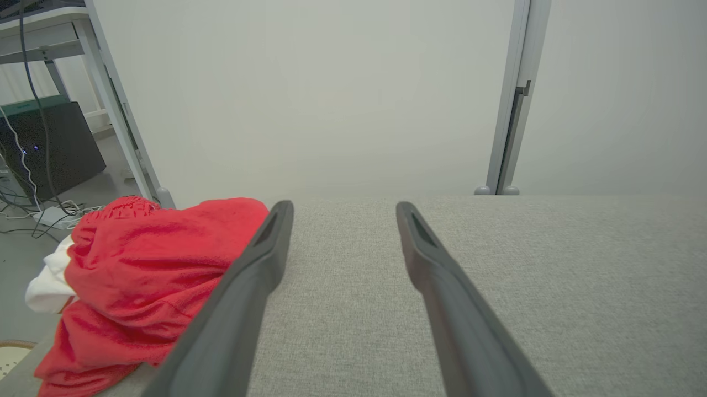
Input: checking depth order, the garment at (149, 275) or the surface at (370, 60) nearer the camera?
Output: garment at (149, 275)
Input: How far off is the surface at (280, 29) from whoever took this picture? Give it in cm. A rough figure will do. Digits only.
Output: 60
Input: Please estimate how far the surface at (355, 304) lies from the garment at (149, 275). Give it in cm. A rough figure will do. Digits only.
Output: 17
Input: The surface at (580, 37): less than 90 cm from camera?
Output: yes
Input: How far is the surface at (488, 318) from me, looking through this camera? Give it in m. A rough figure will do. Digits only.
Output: 0.06
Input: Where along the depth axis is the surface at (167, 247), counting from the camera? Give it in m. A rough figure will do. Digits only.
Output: 0.21
